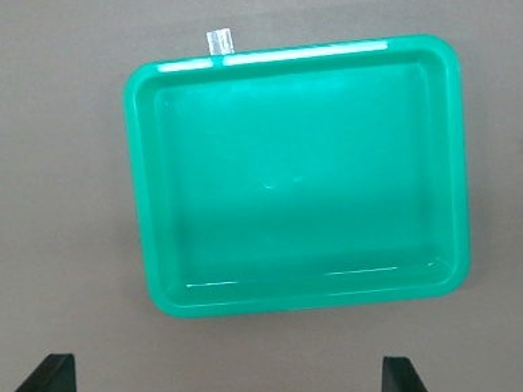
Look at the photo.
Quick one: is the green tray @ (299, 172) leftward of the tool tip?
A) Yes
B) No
B

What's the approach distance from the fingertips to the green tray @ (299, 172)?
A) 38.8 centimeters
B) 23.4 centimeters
A

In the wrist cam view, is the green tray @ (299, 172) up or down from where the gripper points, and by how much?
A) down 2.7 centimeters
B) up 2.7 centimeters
B

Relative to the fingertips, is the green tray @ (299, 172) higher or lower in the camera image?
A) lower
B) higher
B

